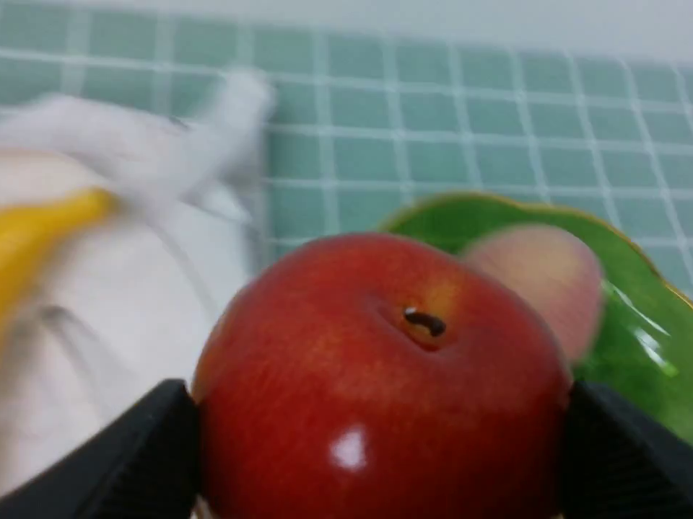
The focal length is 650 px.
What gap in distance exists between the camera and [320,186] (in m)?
0.371

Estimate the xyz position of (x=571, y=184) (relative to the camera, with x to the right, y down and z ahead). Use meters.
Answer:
(0.147, -0.049, 0.423)

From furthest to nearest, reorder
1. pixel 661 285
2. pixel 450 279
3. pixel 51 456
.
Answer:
pixel 661 285
pixel 51 456
pixel 450 279

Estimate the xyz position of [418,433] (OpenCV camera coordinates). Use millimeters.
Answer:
(10, 24, 88)

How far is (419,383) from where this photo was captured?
9.1cm

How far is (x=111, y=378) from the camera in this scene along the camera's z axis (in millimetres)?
279

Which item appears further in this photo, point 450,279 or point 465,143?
point 465,143

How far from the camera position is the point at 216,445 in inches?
4.00

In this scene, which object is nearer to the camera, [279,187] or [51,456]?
[51,456]

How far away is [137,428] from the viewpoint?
3.78 inches

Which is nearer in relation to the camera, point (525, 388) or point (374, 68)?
point (525, 388)

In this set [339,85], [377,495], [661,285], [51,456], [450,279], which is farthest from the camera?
[339,85]

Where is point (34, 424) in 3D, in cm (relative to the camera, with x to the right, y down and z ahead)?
(-13.0, 6.9, 27.6)

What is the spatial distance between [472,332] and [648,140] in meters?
0.421

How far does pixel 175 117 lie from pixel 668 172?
13.07 inches

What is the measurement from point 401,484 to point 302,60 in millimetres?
360

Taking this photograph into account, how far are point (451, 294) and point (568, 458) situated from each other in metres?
0.035

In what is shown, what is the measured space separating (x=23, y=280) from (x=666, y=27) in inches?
17.86

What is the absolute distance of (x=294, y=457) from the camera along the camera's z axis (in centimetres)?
9.0

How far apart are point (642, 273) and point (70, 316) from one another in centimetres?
28.9

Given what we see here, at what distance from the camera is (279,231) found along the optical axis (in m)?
0.350

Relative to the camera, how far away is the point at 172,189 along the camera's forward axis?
27.9 centimetres

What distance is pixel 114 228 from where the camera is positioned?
0.272 meters
